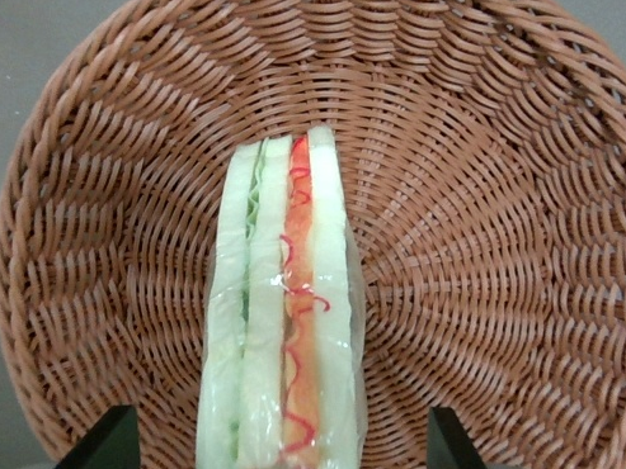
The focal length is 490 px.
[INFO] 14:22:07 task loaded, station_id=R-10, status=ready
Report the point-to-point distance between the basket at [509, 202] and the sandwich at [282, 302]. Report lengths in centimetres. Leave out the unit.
13.2
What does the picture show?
A view from above of a layered sandwich in clear wrapping inside a brown wicker basket, with dark gripper fingers at the bottom edge.
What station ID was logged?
The logged station ID is R-10.
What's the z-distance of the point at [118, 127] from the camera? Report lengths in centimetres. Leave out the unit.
22.0
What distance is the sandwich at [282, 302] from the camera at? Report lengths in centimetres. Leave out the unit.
16.5
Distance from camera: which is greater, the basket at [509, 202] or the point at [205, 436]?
basket at [509, 202]
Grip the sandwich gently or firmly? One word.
Gently
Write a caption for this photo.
A wrapped sandwich rests in a round woven basket.
